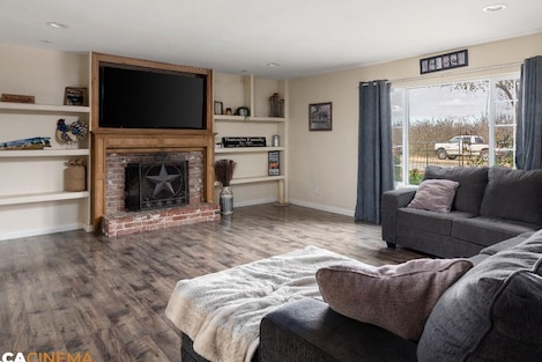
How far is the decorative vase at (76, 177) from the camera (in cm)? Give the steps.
Endpoints: (75, 164), (75, 191)
True size: about 35.9 cm
Size in the image = 191 - 164 = 27 px
Focal length: about 370 px
Depth = focal length * true size / size in the image = 370 * 35.9 / 27 = 492.0 cm
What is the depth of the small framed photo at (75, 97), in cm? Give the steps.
Endpoints: (64, 96), (87, 96)
True size: about 30.9 cm
Size in the image = 87 - 64 = 23 px
Depth = focal length * true size / size in the image = 370 * 30.9 / 23 = 497.1 cm
